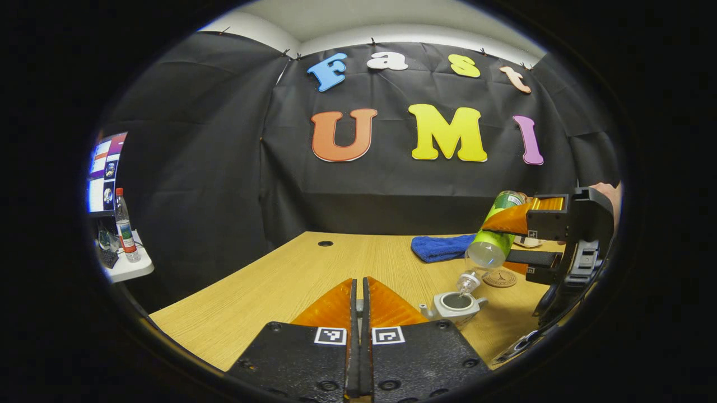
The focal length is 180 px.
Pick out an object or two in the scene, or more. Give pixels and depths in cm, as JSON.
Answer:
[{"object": "wooden table", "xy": [269, 285], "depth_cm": 28.6}, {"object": "teapot", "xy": [456, 305], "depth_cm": 16.7}, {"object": "round coaster", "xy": [499, 278], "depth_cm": 27.0}, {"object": "blue cloth", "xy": [440, 247], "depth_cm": 44.9}]

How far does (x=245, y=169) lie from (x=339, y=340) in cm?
82.2

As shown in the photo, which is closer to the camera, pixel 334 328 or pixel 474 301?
pixel 334 328

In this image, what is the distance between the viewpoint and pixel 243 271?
32.5 cm

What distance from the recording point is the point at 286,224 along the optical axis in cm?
78.4

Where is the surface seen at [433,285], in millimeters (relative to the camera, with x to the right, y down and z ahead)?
(151, 183, 309)

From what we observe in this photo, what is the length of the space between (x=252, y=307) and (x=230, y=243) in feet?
1.74

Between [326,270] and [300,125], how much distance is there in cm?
73.7

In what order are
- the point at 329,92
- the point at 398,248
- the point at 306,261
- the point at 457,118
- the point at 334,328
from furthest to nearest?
the point at 329,92 → the point at 457,118 → the point at 398,248 → the point at 306,261 → the point at 334,328

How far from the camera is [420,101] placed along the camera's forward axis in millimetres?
649

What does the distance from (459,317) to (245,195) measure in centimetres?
83.4

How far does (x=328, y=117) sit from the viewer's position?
0.74 meters

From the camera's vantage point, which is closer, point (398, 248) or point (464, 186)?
point (398, 248)

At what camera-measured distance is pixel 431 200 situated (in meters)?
0.66

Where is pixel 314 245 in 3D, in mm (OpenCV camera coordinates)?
(-149, 148, 573)

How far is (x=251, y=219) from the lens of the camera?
0.70 metres

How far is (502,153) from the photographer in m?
0.57

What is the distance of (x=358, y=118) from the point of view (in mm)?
712
